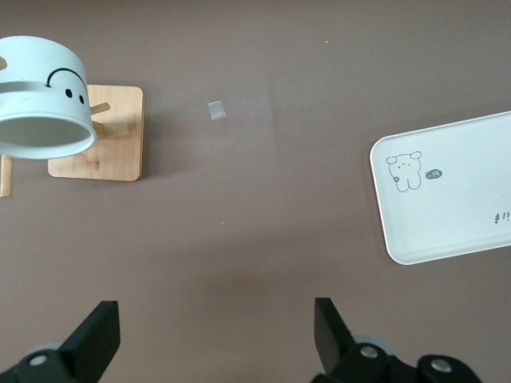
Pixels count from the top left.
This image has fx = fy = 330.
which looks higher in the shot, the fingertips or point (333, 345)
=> The fingertips are higher in the shot.
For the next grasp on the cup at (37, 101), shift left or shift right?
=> Left.
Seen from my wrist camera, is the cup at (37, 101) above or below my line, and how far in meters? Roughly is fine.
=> 0.12 metres up in the tool frame.
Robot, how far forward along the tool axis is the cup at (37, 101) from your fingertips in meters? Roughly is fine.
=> About 0.12 metres, forward only.
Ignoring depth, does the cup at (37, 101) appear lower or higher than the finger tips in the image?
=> In the image, the cup at (37, 101) appears higher than the finger tips.
